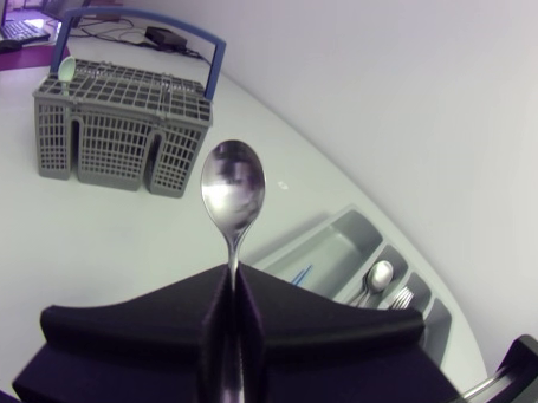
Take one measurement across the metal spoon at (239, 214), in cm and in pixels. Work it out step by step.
Real span ≈ 2.2 cm
Edges: (208, 214), (258, 214)
Apparent span = 258 − 208 = 50 px
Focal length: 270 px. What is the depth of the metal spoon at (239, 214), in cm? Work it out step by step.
Distance from the camera = focal length × real span / apparent span = 270 × 2.2 / 50 = 11.9 cm
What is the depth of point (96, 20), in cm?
113.8
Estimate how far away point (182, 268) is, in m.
0.285
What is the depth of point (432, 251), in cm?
52.3
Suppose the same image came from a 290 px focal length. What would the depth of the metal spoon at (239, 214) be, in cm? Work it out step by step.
Distance from the camera = focal length × real span / apparent span = 290 × 2.2 / 50 = 12.8 cm
